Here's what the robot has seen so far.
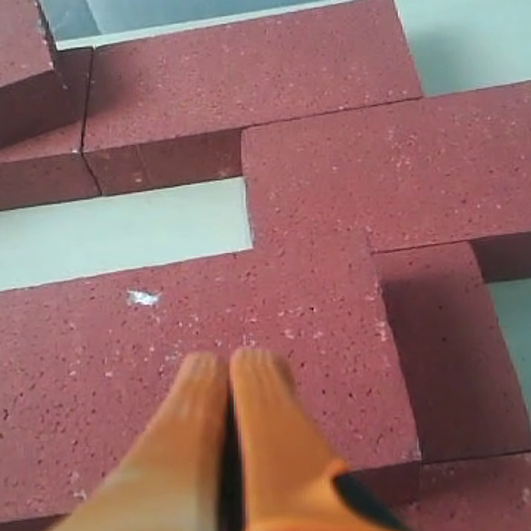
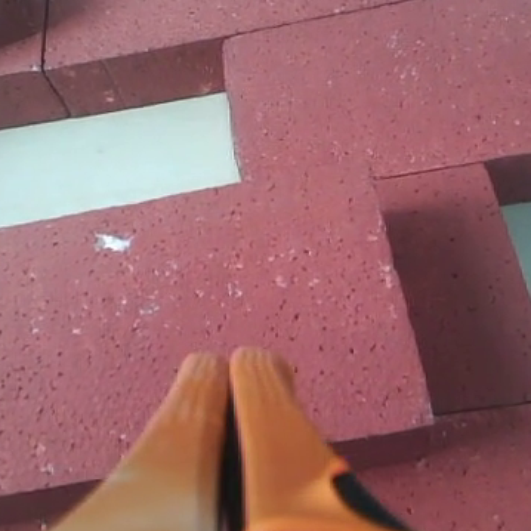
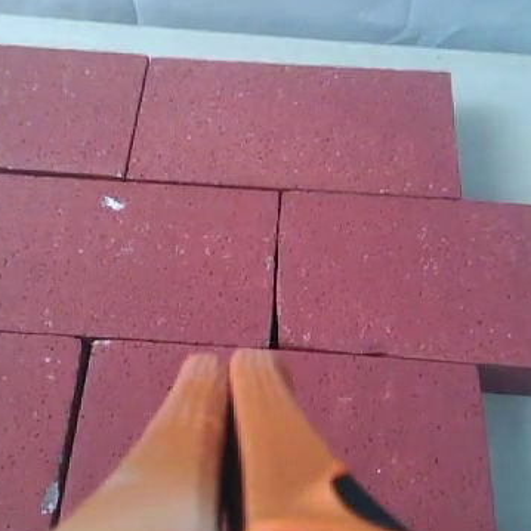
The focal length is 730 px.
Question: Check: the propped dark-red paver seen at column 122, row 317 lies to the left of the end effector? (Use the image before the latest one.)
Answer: yep

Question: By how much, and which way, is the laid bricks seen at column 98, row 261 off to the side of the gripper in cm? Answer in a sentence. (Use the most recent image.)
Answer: The sideways correction needed to align the end effector with the laid bricks seen at column 98, row 261 is 8.8 centimetres left.

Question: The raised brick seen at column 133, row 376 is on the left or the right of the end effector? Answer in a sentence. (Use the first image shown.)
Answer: Relative to the gripper, the raised brick seen at column 133, row 376 is on the left.

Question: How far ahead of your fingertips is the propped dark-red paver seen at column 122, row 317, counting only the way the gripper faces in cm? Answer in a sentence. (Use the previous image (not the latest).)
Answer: The approach-axis offset between the TCP and the propped dark-red paver seen at column 122, row 317 is 16.3 centimetres.

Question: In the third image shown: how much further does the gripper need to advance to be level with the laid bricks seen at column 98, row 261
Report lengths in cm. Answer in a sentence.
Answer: The remaining forward travel before the fingers are even with the laid bricks seen at column 98, row 261 is 34.8 centimetres.

